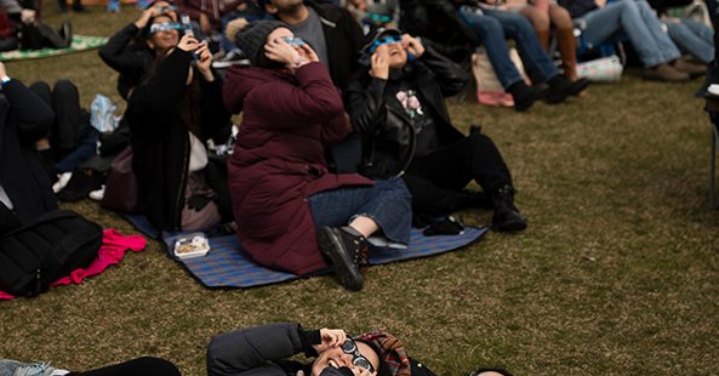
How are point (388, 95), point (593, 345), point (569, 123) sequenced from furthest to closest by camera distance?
1. point (569, 123)
2. point (388, 95)
3. point (593, 345)

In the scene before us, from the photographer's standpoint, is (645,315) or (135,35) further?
(135,35)

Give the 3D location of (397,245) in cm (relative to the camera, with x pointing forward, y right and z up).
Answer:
(603, 20, -31)

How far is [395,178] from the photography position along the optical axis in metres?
6.28

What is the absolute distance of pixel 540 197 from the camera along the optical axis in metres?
7.25

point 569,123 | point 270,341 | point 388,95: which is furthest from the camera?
point 569,123

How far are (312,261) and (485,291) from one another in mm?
916

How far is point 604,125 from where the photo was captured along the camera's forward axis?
29.7 feet

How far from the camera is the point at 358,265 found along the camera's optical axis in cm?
578

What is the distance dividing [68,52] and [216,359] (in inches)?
333

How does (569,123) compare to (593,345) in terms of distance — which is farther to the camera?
(569,123)

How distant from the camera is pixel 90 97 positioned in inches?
391

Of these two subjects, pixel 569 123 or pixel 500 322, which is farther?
pixel 569 123

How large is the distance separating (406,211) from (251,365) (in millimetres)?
2197

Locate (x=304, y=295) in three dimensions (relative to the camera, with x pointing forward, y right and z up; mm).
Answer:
(5627, -277, -541)

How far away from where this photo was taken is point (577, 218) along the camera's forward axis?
22.5 ft

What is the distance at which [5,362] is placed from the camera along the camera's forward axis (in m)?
3.66

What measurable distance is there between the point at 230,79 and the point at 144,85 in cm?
56

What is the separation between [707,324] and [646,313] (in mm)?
287

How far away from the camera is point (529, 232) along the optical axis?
260 inches

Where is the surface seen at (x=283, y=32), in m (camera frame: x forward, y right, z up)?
(5.74, -0.40, 0.81)

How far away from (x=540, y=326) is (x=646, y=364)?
57 centimetres

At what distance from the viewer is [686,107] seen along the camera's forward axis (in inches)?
379
